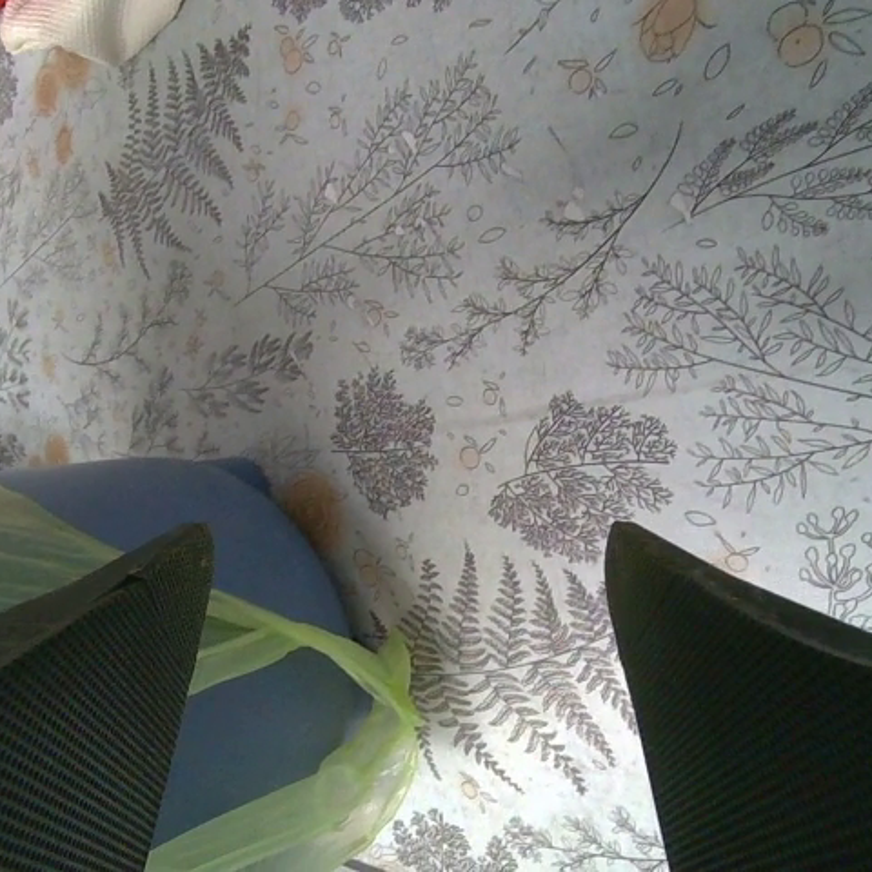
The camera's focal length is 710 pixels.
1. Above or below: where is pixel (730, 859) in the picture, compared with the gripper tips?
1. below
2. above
1. below
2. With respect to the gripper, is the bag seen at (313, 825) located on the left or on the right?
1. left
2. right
1. left
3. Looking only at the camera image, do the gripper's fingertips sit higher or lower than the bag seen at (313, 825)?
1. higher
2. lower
1. higher
